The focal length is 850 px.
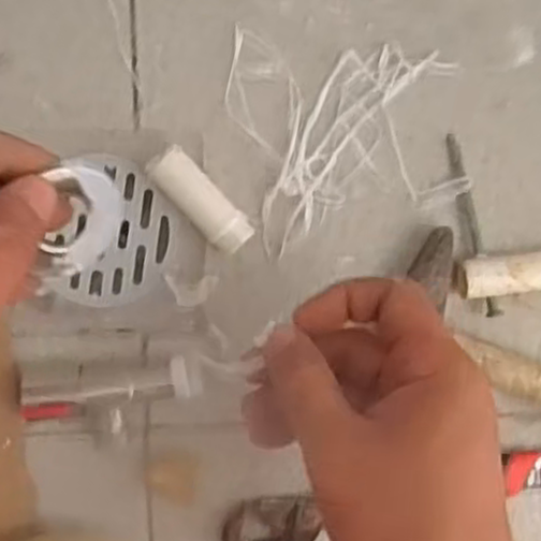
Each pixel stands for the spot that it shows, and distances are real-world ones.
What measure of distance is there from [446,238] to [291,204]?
0.256 ft

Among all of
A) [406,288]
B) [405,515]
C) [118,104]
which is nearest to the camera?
[405,515]

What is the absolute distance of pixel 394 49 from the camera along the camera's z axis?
1.404ft

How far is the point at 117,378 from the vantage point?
0.416 m

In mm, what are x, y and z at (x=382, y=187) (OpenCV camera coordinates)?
(57, -42, 435)

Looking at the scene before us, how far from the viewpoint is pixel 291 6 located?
1.383 feet

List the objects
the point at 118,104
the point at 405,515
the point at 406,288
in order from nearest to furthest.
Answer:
the point at 405,515
the point at 406,288
the point at 118,104

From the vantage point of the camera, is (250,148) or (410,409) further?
(250,148)

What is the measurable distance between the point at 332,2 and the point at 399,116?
65 mm

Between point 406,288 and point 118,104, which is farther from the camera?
point 118,104

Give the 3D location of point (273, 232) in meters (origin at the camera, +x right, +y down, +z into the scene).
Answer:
(0.001, -0.019, 0.430)

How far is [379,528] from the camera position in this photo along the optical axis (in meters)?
0.292

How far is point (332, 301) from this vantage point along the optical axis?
0.349m

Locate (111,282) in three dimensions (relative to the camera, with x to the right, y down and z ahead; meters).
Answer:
(-0.082, 0.006, 0.431)

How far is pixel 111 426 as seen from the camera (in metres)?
0.423

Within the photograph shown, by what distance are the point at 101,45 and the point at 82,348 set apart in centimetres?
15.1

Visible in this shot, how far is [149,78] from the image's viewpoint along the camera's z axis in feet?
1.384

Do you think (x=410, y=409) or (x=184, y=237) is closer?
(x=410, y=409)

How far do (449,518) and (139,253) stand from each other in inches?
8.36

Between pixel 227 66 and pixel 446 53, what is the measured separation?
0.109 m

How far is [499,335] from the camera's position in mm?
448

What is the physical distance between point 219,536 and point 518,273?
20.5 cm

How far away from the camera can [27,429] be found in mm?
429
